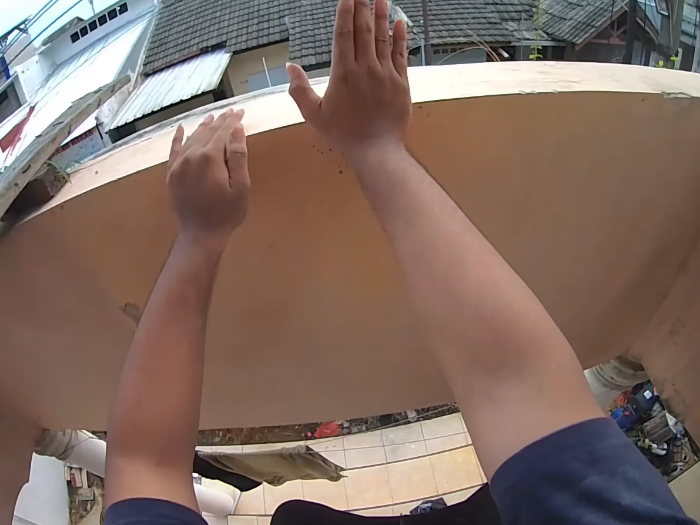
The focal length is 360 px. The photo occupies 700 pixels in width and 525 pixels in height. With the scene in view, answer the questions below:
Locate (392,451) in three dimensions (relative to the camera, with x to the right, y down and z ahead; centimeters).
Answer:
(37.2, 187.8, 320.3)

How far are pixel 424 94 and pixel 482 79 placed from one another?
0.097 meters

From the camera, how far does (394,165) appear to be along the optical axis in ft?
1.003

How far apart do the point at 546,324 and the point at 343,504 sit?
361.7cm

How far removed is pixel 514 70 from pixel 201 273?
0.472 meters

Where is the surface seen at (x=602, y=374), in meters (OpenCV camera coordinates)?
(1.000, 0.473, 1.142)

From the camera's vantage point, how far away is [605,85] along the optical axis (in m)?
0.354

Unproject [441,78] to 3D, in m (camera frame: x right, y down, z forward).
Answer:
(0.113, -0.237, 0.409)

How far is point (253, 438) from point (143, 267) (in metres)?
3.799

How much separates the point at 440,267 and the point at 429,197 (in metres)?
0.062

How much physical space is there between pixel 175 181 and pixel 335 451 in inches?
147.07

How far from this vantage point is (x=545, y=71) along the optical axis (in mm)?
403

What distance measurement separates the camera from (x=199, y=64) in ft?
32.520

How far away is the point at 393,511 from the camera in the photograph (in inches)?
96.22

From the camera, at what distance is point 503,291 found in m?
0.222

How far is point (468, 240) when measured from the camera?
0.843 feet

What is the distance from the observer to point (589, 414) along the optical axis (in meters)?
0.177

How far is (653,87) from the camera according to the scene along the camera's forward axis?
34.0cm
